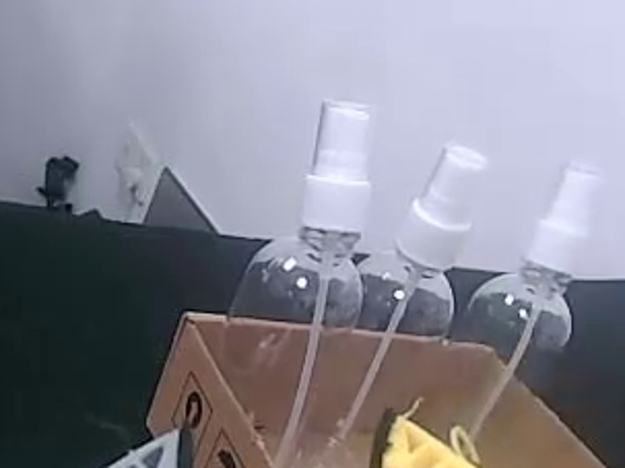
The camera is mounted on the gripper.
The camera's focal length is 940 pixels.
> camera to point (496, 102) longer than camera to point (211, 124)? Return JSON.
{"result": false}
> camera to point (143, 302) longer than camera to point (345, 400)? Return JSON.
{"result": true}
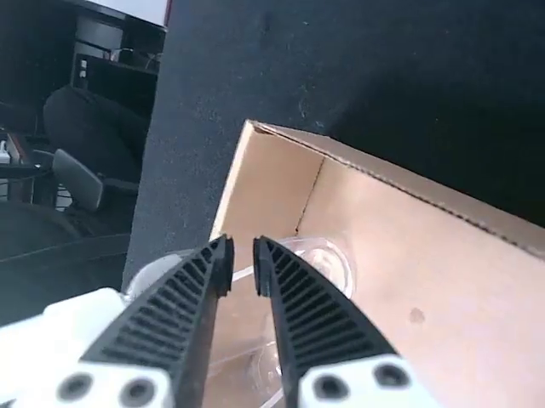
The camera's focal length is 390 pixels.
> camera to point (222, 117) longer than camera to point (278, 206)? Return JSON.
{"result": true}
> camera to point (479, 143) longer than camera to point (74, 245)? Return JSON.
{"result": false}
